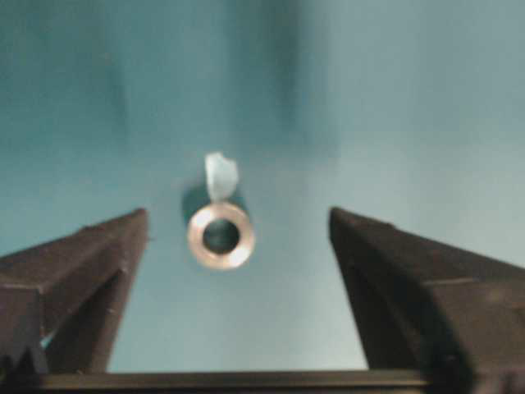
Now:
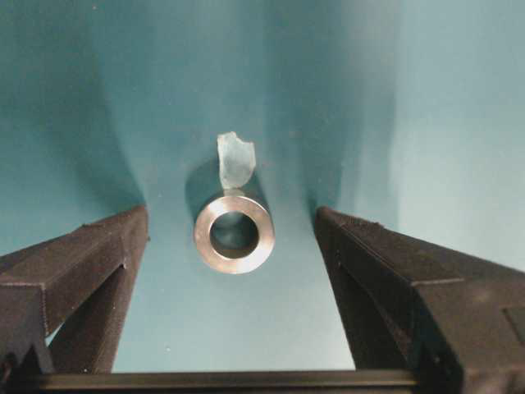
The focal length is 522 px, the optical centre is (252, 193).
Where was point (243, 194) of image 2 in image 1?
[228, 204]
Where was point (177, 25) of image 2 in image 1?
[172, 69]
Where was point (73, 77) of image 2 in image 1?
[89, 112]
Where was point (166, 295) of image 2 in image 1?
[166, 289]
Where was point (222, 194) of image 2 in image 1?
[210, 203]
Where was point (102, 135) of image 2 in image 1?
[112, 158]
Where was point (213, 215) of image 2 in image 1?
[203, 221]
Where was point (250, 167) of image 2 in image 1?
[234, 182]
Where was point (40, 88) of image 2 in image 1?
[63, 121]
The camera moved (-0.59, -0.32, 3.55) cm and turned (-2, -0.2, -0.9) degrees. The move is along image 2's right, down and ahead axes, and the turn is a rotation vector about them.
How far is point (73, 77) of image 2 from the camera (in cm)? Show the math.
Match in image 1: (89, 112)
Lens distortion: small
With the camera's turn undone = (89, 112) rotated by (2, 0.2, 0.9) degrees = (91, 91)
Disparity in x = 91 - 73 = 18 px
Pixels from centre = 91 - 252 = -161 px
Depth = (focal length * move right - pixels from centre * move ahead) / disparity = (522 * (-0.59) - (-161) * 3.55) / 18 = (-307.98 - (-571.55)) / 18 = 263.57 / 18 = 14.6 cm
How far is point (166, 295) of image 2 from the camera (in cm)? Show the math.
Match in image 1: (166, 289)
Lens distortion: small
With the camera's turn undone = (166, 289) rotated by (2, 0.2, 0.9) degrees = (167, 269)
Disparity in y = 269 - 295 = -26 px
Pixels from centre = 269 - 193 = 76 px
Depth = (focal length * move down - pixels from centre * move ahead) / disparity = (522 * (-0.32) - 76 * 3.55) / (-26) = (-167.04 - 269.8) / (-26) = -436.84 / (-26) = 16.8 cm
